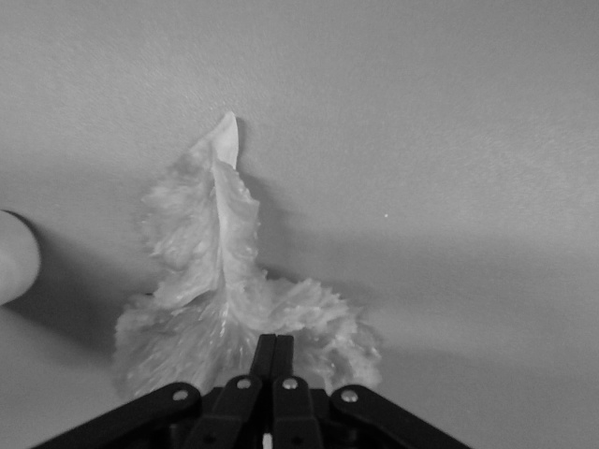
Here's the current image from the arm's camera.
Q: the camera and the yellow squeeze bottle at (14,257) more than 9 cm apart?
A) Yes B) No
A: A)
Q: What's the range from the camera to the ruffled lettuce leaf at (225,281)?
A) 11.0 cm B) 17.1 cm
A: B)
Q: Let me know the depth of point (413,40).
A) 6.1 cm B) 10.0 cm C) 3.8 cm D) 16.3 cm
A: D)
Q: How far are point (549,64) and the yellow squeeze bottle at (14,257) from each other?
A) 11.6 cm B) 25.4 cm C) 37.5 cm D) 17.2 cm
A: B)
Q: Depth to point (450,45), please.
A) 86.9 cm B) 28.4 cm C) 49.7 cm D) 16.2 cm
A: D)
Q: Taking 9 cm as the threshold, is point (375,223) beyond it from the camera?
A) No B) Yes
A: B)
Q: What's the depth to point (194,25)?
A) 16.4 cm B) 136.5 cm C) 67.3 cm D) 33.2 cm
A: A)
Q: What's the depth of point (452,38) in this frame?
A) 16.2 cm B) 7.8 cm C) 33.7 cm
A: A)
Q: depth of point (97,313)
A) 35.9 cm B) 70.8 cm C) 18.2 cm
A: C)
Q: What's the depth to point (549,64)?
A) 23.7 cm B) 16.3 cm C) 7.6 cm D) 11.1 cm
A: B)
